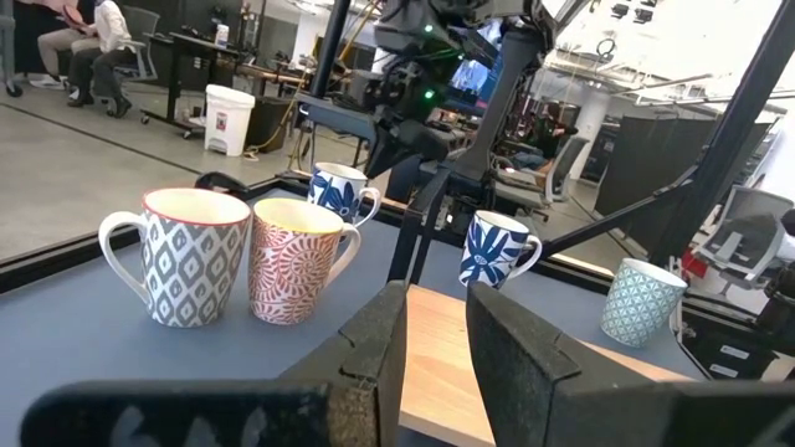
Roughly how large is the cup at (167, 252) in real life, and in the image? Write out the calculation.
Physical size ≈ 11.4 cm
Edge pixels: (154, 319), (181, 189)
Size in the image = √((181 − 154)² + (319 − 189)²) = 133 px
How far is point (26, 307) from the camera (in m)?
0.317
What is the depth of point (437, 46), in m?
0.463
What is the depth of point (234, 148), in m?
3.697
